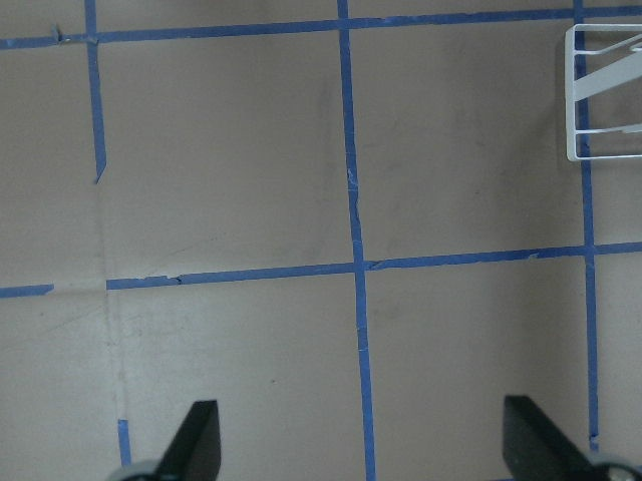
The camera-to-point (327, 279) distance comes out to 467 mm.
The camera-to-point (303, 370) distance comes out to 471 mm.
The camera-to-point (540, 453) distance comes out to 119 mm.
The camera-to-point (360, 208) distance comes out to 465 mm.
